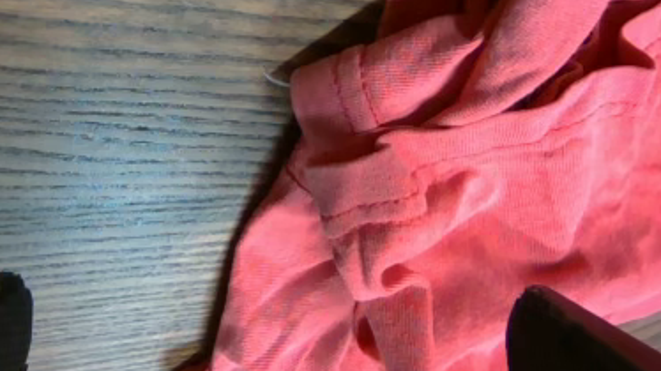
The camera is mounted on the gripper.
The left/right displacement of the red cloth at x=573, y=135 relative to the tool tip is 7.8cm right.
The along-axis distance from the fingertips to the red cloth works out to 5.9cm.
